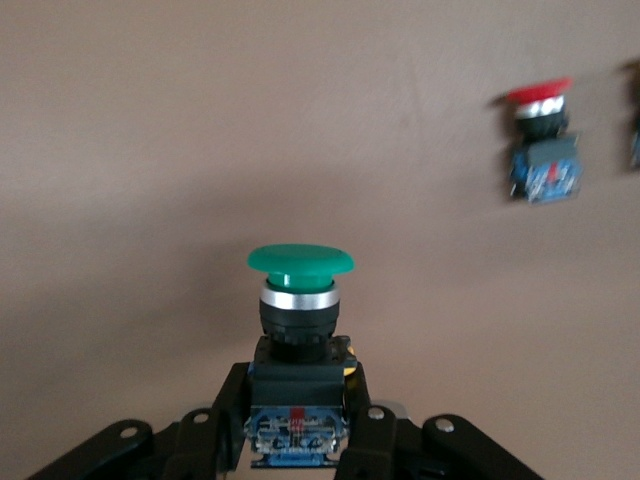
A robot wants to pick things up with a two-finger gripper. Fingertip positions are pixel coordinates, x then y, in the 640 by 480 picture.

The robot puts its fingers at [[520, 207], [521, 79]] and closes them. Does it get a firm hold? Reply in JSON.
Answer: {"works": true}

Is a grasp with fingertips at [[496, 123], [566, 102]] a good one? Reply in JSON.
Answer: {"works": true}

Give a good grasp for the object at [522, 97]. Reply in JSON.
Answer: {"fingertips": [[494, 154], [572, 133]]}

